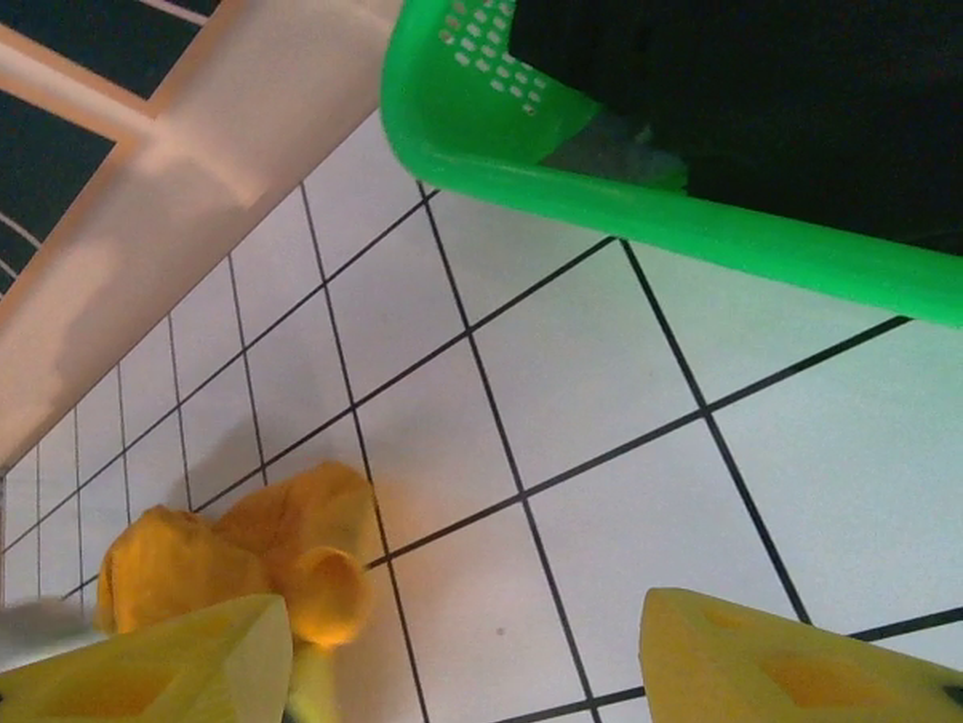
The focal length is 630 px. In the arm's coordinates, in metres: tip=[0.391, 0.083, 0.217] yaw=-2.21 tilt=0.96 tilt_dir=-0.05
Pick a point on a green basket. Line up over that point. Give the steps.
Green basket: pixel (439, 141)
Spot straight below the gripper: (786, 586)
Error right in the image ~ -0.088 m
Error up in the image ~ 0.189 m
Image right, in the arm's axes = (cos(yaw), sin(yaw)) = (cos(-2.21), sin(-2.21)) = (-0.597, -0.803)
Image up, in the arm's axes = (-sin(yaw), cos(yaw)) = (0.803, -0.597)
Move = error right * image right + error up * image up = -0.088 * (-0.597, -0.803) + 0.189 * (0.803, -0.597) = (0.204, -0.042) m
New position = tip + move = (0.391, 0.083) + (0.204, -0.042) = (0.595, 0.041) m
Distance to move = sqrt(0.204**2 + (-0.042)**2) = 0.208 m
Lined up to begin with (within 0.02 m)? 0.208 >= 0.02, so no
